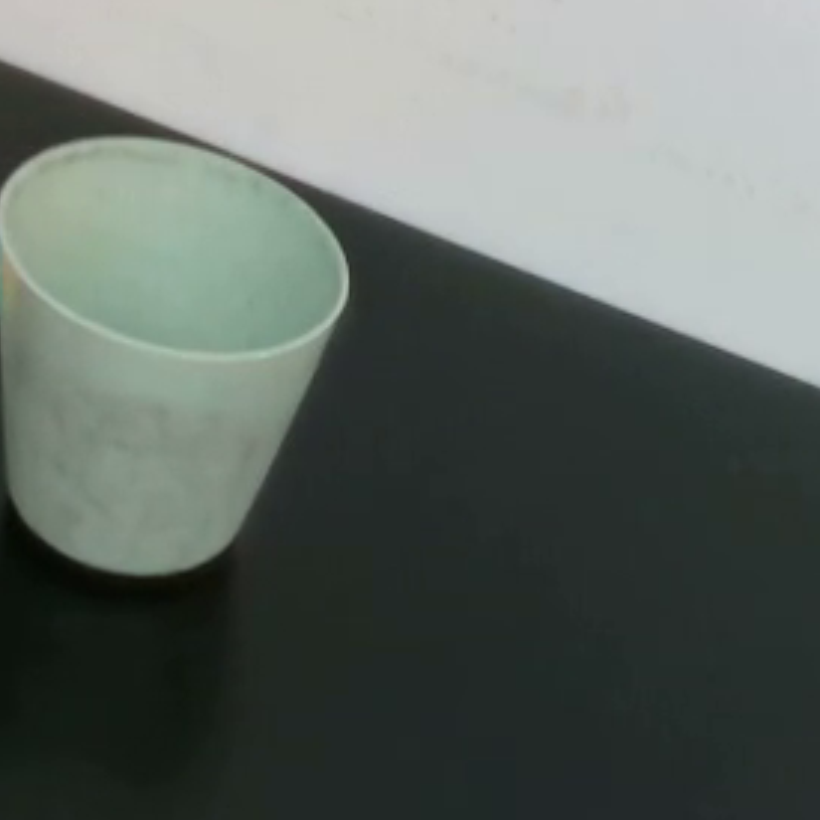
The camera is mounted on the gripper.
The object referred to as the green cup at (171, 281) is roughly 11.0 cm long.
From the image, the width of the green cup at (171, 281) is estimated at 7.4 cm.
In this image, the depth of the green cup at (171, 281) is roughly 47.7 cm.
